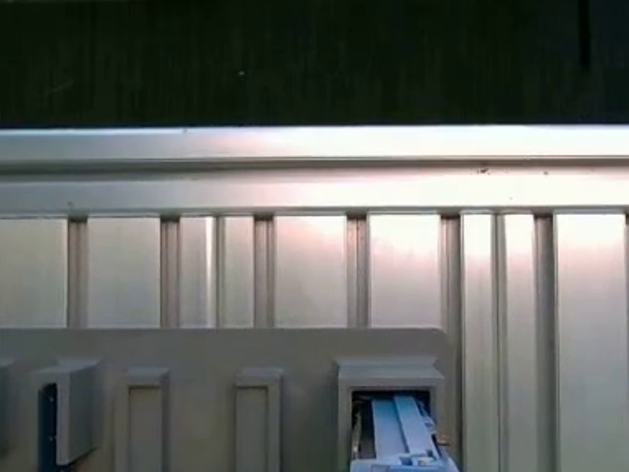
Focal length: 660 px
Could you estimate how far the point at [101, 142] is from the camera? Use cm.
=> It's roughly 28.6 centimeters from the lens.
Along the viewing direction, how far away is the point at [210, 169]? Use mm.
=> 285 millimeters, roughly.
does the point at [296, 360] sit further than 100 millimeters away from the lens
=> yes
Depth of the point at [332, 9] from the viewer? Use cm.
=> The depth is 110.9 centimeters.
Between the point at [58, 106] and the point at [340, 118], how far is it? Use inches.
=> That's roughly 18.4 inches.
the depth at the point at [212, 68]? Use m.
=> It's roughly 1.111 meters from the lens.
